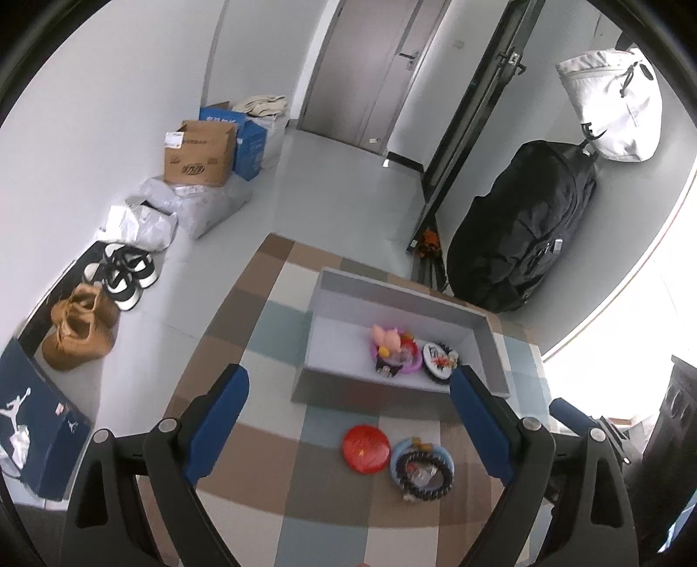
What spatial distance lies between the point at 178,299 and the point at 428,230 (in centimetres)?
109.4

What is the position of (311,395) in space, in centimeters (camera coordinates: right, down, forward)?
(-2.6, 7.1, 18.4)

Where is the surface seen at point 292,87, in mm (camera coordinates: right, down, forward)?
(-456, -1746, 1704)

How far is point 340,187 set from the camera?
1.452m

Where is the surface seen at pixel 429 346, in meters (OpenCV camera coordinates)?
(0.083, 0.050, 0.262)

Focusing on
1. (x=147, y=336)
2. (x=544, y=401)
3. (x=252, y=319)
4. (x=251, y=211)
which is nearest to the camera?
(x=252, y=319)

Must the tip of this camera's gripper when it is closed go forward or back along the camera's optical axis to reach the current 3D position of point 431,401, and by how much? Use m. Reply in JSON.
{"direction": "forward", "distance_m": 0.058}

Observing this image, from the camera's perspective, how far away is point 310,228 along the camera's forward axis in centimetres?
109.3

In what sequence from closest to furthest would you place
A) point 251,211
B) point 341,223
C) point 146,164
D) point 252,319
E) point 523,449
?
point 523,449, point 252,319, point 146,164, point 251,211, point 341,223

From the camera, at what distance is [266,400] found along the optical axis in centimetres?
19.2

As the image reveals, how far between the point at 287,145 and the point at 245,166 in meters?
0.817

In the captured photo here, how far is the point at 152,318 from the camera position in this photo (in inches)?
23.63

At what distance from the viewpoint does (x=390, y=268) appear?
1.084 meters

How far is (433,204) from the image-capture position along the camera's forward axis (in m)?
0.991

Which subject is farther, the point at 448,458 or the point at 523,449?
the point at 448,458

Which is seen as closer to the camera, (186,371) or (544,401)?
(186,371)

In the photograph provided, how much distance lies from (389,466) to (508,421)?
149mm

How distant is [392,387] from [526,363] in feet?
0.893

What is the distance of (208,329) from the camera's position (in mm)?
214

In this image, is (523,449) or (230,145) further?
(230,145)

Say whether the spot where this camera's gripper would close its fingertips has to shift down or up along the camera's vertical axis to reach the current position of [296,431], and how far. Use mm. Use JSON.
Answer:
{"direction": "down", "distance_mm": 66}

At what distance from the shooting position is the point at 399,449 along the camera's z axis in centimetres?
19.1

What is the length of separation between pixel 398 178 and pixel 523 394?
76.59 inches

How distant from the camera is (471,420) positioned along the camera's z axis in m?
0.083

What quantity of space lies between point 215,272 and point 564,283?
37.05 inches

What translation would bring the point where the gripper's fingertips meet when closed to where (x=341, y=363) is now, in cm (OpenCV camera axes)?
(-0.5, 2.4, 10.5)

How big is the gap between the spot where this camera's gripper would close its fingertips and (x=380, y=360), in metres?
0.110
